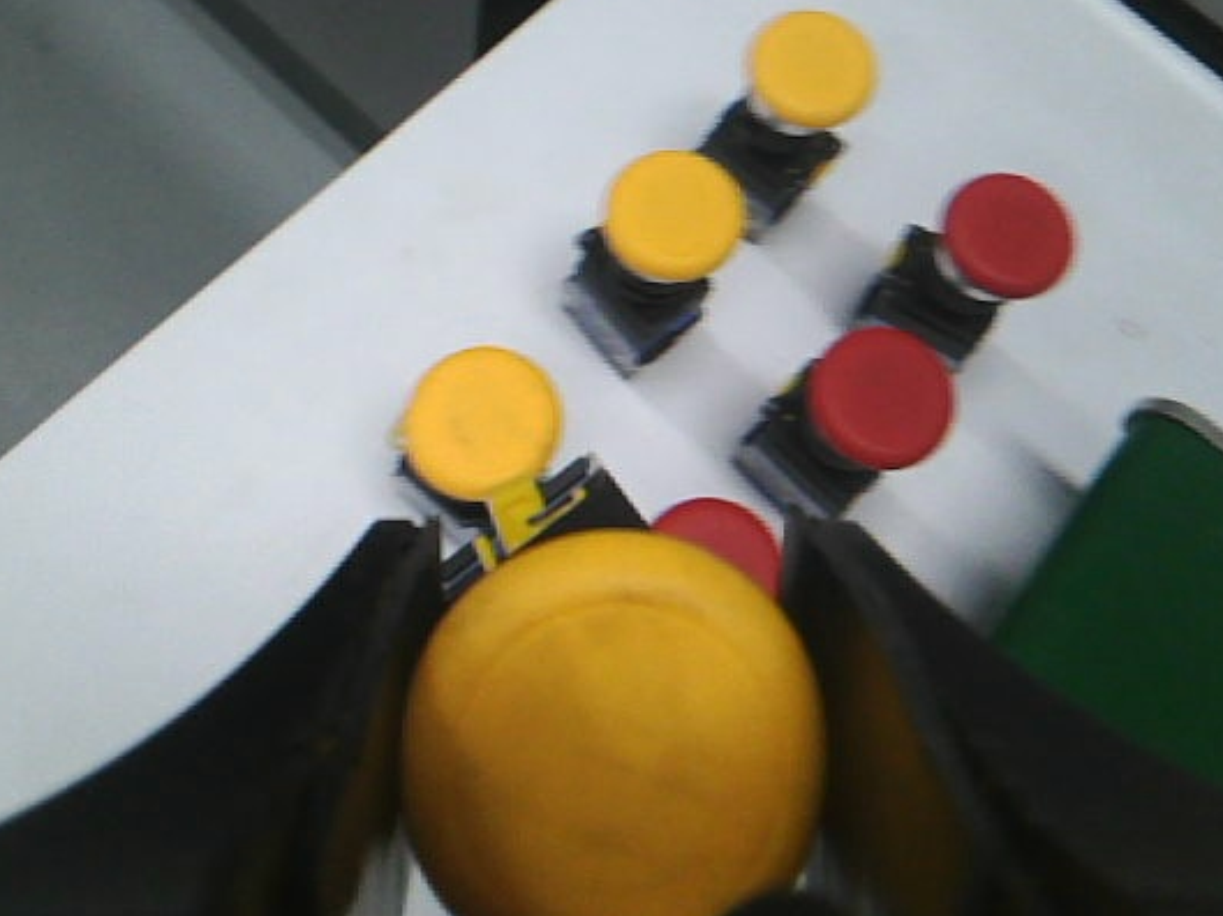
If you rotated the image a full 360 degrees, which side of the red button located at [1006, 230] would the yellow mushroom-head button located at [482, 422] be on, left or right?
Left.
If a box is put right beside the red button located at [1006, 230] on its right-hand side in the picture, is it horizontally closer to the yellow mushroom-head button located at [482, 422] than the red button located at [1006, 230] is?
No.
